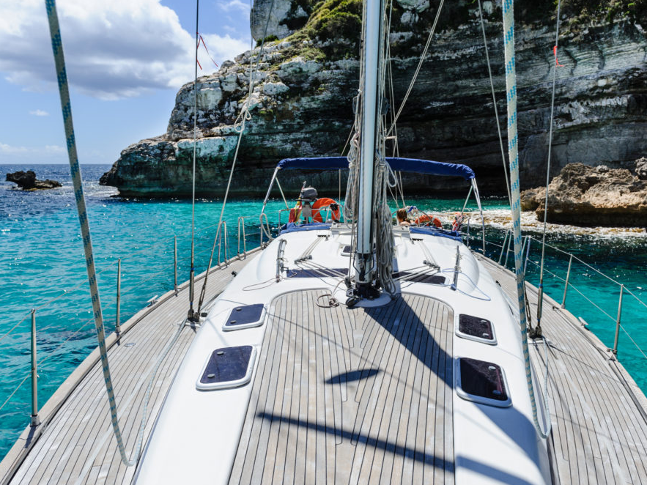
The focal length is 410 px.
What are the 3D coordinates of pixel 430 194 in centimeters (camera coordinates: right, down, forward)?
(831, -371, 3093)

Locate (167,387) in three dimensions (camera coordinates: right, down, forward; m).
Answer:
(-1.43, 1.34, 3.94)

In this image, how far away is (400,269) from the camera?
4697 mm

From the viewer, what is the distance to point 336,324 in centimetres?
351

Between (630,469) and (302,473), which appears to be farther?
(630,469)

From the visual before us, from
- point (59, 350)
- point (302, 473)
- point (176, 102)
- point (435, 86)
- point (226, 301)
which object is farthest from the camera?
point (176, 102)

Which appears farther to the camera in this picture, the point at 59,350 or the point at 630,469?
the point at 59,350

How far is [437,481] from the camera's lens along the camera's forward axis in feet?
7.24

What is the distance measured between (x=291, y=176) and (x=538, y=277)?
80.6 ft

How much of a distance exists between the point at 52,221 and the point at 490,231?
73.1 ft

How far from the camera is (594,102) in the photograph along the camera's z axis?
2312 cm

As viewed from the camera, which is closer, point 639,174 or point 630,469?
point 630,469

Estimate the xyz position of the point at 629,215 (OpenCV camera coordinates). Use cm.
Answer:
(1241, -111, 1570)

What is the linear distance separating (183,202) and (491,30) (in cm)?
2487

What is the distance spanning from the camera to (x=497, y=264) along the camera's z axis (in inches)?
317

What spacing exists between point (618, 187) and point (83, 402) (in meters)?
19.6

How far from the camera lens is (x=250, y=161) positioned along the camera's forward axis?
109 ft

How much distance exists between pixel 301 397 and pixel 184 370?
0.95 metres

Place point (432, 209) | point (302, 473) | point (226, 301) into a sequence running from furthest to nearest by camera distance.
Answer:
point (432, 209) → point (226, 301) → point (302, 473)

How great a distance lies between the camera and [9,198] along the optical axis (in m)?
35.4

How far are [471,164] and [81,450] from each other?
101 feet

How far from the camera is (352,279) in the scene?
412 cm

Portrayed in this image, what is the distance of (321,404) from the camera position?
2696 mm
